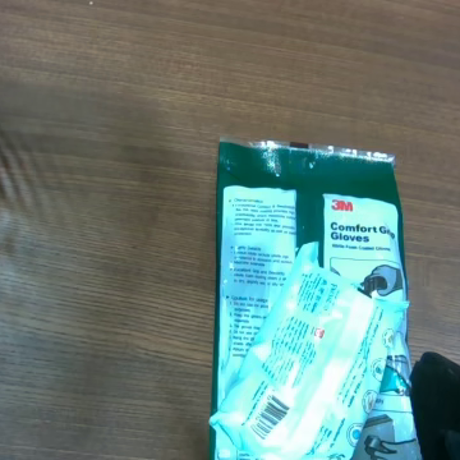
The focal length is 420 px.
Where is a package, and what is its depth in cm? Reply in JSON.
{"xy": [303, 390], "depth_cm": 22.7}
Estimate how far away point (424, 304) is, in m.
0.292
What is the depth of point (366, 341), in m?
0.235
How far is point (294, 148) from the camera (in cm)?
31.7
